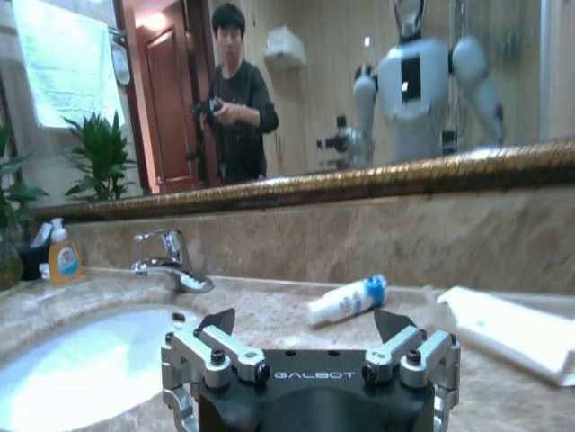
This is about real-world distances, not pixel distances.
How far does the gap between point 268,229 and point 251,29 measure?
1.92m

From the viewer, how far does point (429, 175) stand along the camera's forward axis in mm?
497

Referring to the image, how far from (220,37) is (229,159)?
52.0 cm

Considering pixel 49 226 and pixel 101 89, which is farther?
pixel 101 89

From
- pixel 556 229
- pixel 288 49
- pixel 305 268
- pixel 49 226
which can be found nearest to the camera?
pixel 556 229

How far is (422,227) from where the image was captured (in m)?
0.52

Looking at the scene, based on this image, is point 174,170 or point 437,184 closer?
point 437,184

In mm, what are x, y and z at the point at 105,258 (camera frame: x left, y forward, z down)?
(656, 1027, 98)

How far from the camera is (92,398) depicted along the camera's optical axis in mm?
464

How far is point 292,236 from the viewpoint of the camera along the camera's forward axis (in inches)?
25.53

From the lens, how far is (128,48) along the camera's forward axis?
172.0 cm

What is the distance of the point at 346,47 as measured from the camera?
106.97 inches

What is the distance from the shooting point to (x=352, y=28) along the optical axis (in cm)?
267.8

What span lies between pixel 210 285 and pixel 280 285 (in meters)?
0.17

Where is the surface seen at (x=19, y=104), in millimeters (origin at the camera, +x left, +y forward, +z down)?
(1232, 1317, -397)

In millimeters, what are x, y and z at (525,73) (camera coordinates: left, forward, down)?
(-1782, 2212, -847)

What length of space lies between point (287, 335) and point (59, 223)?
931 mm

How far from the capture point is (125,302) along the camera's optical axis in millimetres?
741

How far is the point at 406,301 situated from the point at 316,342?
176 mm

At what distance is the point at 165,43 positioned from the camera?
238.3 cm

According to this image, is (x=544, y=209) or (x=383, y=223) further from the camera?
(x=383, y=223)

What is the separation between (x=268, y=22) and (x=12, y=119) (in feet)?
6.09

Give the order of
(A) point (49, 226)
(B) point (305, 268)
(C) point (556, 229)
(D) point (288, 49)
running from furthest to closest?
(D) point (288, 49)
(A) point (49, 226)
(B) point (305, 268)
(C) point (556, 229)
